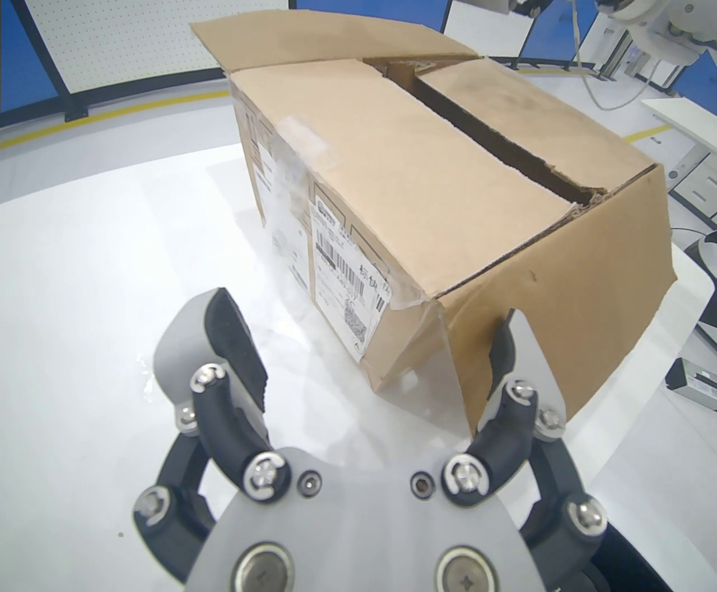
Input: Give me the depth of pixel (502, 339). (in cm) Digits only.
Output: 10.4
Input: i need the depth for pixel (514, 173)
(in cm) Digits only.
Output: 15.6
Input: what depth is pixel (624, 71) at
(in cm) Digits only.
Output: 371.2
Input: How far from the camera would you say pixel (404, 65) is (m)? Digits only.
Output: 0.266
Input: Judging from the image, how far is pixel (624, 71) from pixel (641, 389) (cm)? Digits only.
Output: 638.9
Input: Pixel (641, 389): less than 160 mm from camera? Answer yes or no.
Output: no
